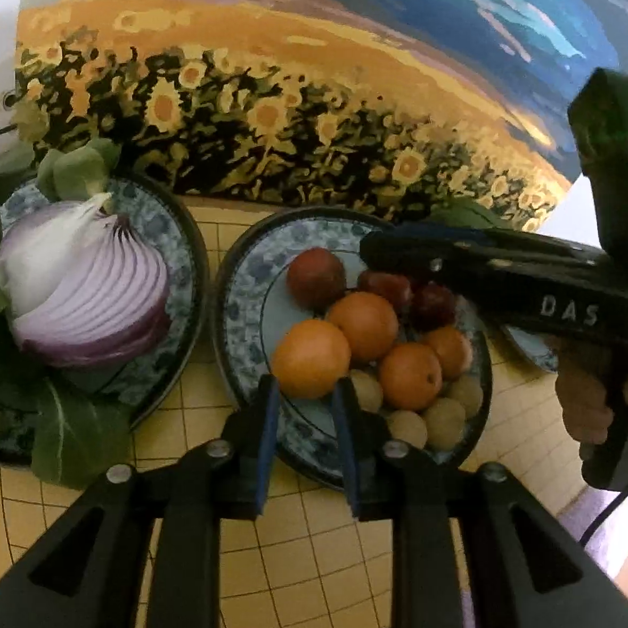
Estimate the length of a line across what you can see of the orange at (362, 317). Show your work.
Real size ~ 3.4 cm
Opposite edges: (347, 295), (386, 353)
Size in pixels = sqrt((386 - 347)**2 + (353 - 295)**2) = 70 px
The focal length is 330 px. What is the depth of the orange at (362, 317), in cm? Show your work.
Depth = focal length * real size / size in pixels = 330 * 3.4 / 70 = 16.0 cm
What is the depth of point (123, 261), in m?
0.105
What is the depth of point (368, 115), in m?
0.182
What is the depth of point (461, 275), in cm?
10.6
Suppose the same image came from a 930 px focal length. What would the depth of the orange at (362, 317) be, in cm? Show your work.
Depth = focal length * real size / size in pixels = 930 * 3.4 / 70 = 45.2 cm
